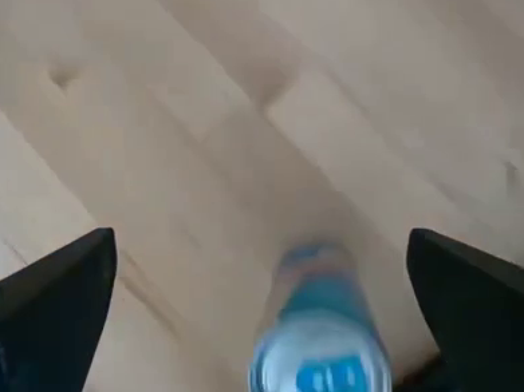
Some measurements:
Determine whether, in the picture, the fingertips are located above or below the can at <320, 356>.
Above.
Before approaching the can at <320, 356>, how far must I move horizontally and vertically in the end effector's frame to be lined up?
Right: 22 mm, then down: 59 mm.
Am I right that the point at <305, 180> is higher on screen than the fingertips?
Yes.
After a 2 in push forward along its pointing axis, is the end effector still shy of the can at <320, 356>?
No.
